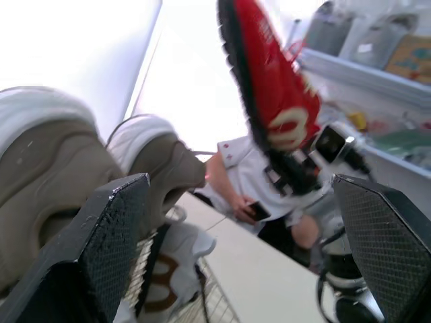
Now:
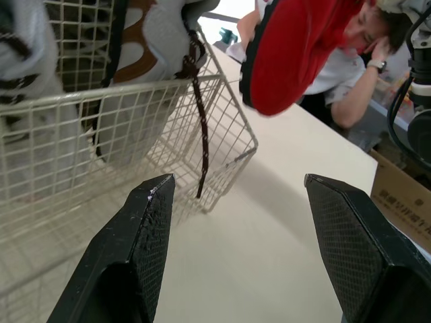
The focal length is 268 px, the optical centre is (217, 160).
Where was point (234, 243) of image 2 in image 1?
out of view
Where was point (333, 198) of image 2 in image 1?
on the gripper
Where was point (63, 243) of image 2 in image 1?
out of view
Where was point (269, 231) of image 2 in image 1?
out of view
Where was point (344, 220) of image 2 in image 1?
on the gripper
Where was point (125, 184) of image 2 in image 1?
out of view
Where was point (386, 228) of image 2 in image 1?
on the gripper
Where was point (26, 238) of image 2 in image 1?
out of view
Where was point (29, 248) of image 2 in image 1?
out of view
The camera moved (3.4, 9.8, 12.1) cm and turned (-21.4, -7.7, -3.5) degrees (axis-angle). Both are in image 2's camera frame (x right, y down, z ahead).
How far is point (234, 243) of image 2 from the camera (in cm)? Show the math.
In image 1: out of view, so can't triangulate
Depth ≈ 30.0 cm
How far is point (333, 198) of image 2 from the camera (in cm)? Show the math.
In image 1: it moves with the camera, so can't triangulate
Depth ≈ 7.9 cm
